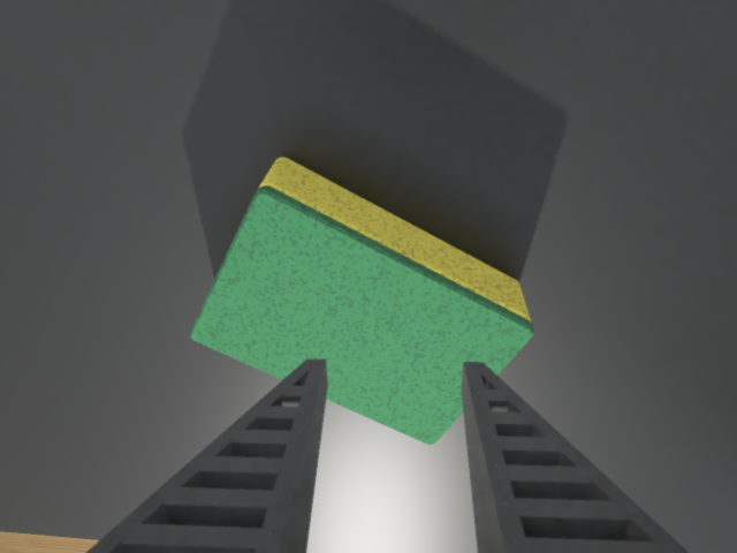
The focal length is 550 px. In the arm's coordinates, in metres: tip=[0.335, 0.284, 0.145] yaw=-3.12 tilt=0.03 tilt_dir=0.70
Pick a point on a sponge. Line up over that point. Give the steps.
Sponge: pixel (359, 303)
Going straight down, the gripper lands at: (401, 198)
Error right in the image ~ -0.015 m
Error up in the image ~ -0.026 m
Image right, in the arm's axes = (cos(yaw), sin(yaw)) = (cos(-3.12), sin(-3.12)) = (-1.000, -0.022)
Image up, in the arm's axes = (-sin(yaw), cos(yaw)) = (0.022, -1.000)
Move = error right * image right + error up * image up = -0.015 * (-1.000, -0.022) + (-0.026) * (0.022, -1.000) = (0.014, 0.026) m
New position = tip + move = (0.335, 0.284) + (0.014, 0.026) = (0.349, 0.310) m
Length of the move = sqrt(0.014**2 + 0.026**2) = 0.030 m
Already lined up (within 0.02 m)? 0.030 >= 0.02, so no
